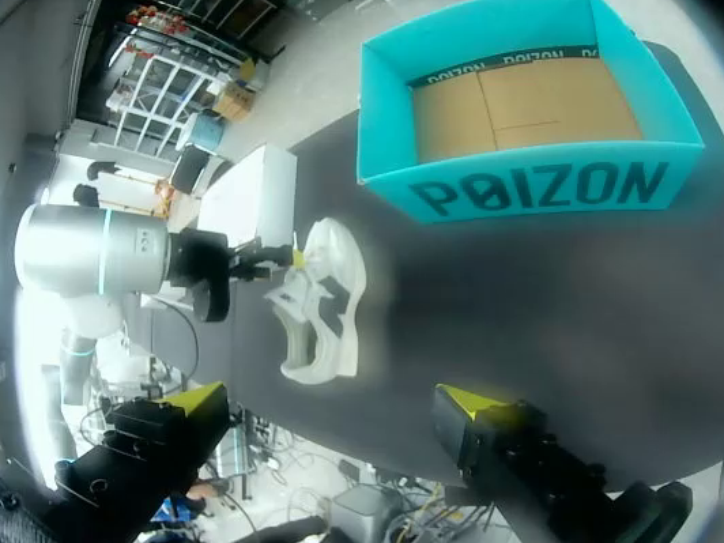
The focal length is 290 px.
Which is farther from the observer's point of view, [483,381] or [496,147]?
[496,147]

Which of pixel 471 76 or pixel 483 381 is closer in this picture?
pixel 483 381

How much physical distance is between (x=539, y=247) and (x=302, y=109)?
7.550 feet

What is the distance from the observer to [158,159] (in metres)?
3.769

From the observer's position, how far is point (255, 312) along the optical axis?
2.253 ft

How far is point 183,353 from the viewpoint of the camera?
100.5cm

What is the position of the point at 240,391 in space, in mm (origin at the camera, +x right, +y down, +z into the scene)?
(-329, 329, 689)

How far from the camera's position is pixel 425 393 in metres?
0.392

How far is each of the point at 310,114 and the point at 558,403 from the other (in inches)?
90.44

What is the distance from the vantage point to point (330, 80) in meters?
1.940

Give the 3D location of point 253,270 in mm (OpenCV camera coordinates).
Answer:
(-155, -3, 392)

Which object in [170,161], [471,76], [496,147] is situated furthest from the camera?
[170,161]

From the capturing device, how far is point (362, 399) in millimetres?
456

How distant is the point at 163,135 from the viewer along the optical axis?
11.969 ft

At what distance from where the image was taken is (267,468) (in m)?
1.708

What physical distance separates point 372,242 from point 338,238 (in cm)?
5.9

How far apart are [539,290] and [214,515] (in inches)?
158.37

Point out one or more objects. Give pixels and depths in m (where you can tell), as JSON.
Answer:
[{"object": "shoe", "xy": [320, 304]}, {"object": "shoebox", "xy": [527, 185], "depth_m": 0.264}]
